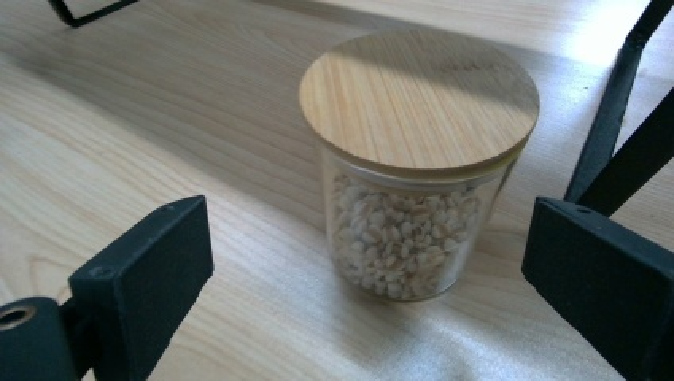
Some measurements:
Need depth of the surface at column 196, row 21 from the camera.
33.0 centimeters
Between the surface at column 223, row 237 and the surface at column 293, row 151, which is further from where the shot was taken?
the surface at column 293, row 151
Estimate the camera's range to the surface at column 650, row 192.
17.6 centimeters
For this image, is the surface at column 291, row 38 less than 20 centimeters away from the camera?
no
